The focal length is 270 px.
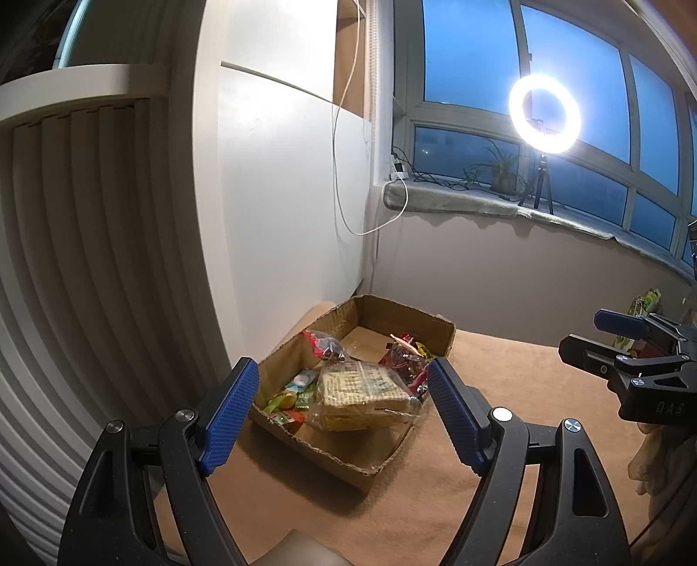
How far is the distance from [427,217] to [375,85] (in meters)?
0.444

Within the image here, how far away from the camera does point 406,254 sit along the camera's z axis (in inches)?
33.20

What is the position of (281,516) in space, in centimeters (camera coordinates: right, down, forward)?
(-5.7, 20.8, 17.7)

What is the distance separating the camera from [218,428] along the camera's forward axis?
0.071 metres

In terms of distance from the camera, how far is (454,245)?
77.7cm

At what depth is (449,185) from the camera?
978 mm

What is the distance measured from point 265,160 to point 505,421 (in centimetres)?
34.3

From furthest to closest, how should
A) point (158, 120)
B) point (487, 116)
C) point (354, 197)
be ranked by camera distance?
point (487, 116), point (354, 197), point (158, 120)

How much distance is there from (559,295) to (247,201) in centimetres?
94.8

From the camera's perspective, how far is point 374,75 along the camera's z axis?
0.612m

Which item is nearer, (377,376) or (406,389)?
(406,389)

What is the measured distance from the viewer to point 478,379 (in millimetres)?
340

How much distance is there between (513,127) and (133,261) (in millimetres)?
1669

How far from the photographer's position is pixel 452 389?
0.088 m

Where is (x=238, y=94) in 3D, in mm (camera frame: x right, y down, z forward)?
(-113, -210, 215)

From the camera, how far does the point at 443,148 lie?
126.2cm

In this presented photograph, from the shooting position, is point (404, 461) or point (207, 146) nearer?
point (207, 146)

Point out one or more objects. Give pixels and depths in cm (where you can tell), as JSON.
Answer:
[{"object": "lit ring light", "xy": [543, 112]}, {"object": "slatted wall", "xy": [65, 260]}, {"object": "red-topped clear bag", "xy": [325, 346]}, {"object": "open cardboard box", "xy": [393, 307], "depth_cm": 41.0}]
